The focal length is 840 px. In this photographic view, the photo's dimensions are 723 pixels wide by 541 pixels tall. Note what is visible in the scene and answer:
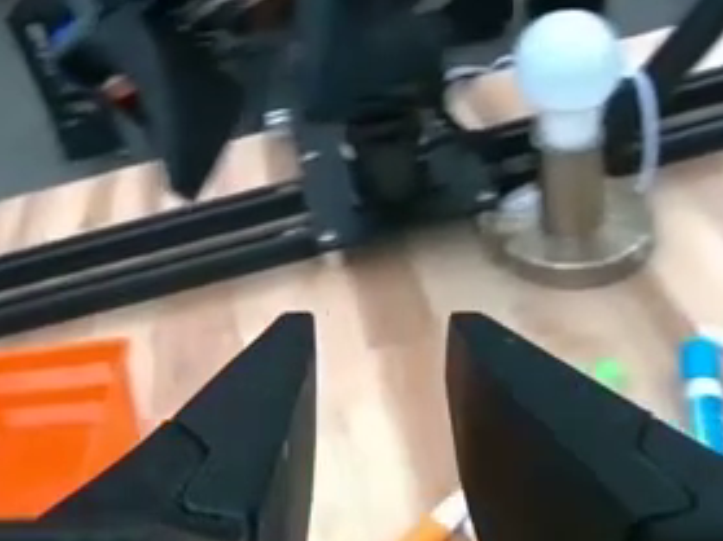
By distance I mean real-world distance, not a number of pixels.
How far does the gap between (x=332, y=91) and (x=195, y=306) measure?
1.154 feet

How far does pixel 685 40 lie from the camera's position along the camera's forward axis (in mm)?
529

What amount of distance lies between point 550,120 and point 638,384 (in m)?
0.149

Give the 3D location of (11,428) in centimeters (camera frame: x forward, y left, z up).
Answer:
(49.0, 20.7, -9.3)

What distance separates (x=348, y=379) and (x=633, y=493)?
0.423m

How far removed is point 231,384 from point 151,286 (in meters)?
0.509

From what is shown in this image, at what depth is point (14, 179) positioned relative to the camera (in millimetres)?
2535

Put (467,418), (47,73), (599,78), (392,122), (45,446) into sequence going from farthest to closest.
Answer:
(47,73), (392,122), (45,446), (599,78), (467,418)

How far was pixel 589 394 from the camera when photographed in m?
0.083

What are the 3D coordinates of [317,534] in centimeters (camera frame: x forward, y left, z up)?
(41.1, 2.2, -12.6)

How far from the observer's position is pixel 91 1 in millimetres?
1797

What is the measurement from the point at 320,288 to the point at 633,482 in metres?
0.486

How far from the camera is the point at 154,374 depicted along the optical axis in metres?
0.520

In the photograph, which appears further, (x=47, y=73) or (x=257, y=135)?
(x=47, y=73)

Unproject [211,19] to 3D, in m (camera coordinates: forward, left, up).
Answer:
(0.296, 0.055, 0.091)

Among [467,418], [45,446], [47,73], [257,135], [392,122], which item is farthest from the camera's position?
[47,73]

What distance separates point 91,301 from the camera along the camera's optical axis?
1.879 ft

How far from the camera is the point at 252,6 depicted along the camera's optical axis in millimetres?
293

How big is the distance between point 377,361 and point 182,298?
0.156 meters

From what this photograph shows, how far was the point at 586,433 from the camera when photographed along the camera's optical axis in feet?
0.244

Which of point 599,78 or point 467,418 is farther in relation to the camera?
point 599,78

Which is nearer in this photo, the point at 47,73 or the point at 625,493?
the point at 625,493

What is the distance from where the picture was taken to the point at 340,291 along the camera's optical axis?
546 millimetres
